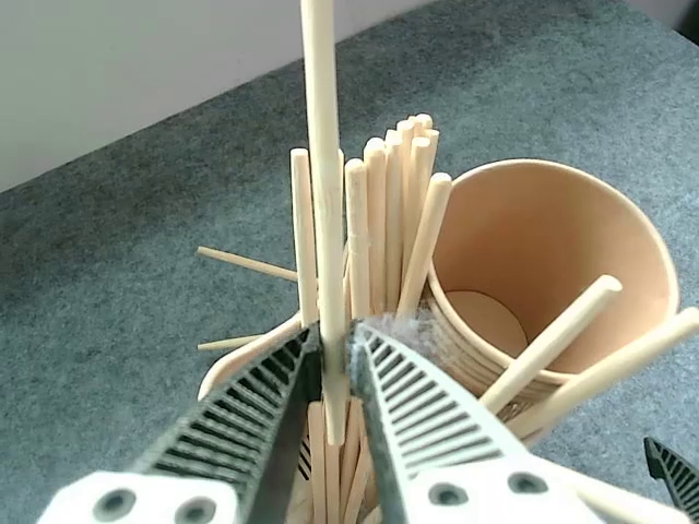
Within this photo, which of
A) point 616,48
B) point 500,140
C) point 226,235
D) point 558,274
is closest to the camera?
point 558,274

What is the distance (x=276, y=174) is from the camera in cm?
39.1

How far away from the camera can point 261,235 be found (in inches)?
14.24

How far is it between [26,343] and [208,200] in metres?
0.152

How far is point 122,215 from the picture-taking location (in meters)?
0.367

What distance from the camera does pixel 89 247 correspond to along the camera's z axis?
0.352 meters

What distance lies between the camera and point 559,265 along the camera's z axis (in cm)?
18.4

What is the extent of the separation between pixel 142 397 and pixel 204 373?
0.038 metres

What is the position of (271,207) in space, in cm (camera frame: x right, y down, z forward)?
(-5.9, -4.1, 37.4)

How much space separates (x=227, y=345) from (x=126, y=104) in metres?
0.212

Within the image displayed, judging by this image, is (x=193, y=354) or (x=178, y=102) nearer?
(x=193, y=354)

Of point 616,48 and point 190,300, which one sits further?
point 616,48

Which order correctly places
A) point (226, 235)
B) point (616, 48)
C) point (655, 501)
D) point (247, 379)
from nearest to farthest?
point (247, 379), point (655, 501), point (226, 235), point (616, 48)

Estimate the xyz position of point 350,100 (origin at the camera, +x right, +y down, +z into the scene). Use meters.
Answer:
(0.001, -0.142, 0.435)

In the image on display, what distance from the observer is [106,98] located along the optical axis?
373 mm

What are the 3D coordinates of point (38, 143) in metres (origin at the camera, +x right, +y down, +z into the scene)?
(-0.230, -0.088, 0.366)

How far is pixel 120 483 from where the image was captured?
0.244ft

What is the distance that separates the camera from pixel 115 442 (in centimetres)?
28.7

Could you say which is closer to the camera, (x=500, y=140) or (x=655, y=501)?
(x=655, y=501)

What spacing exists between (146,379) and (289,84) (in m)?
0.278

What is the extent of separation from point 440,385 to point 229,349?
23.8 centimetres

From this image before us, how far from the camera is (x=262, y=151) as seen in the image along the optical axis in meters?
0.403

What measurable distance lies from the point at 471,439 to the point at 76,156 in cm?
40.3
